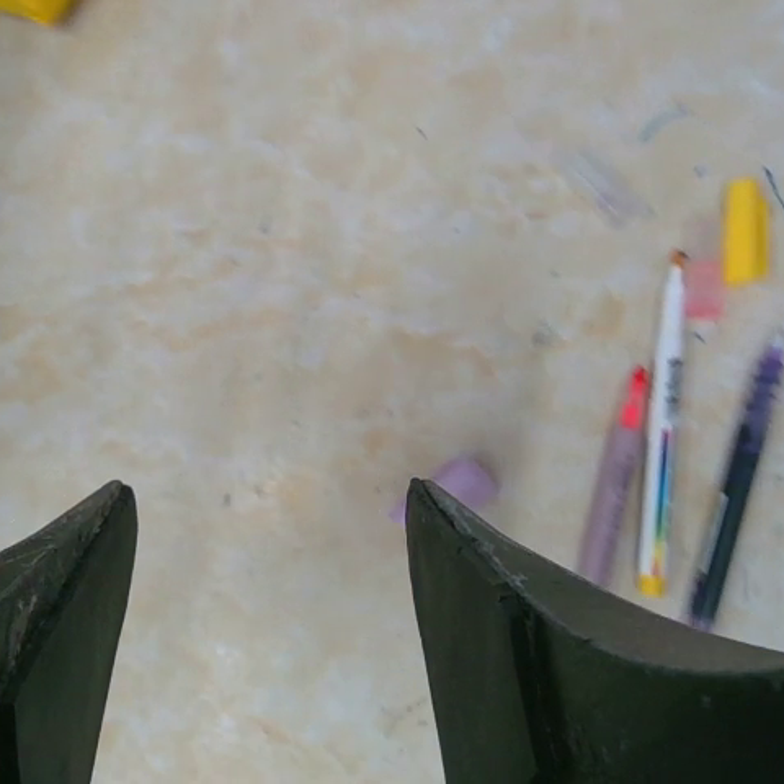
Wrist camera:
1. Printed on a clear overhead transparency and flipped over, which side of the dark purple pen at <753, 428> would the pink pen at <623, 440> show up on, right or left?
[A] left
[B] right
B
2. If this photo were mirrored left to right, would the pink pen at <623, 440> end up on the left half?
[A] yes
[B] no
A
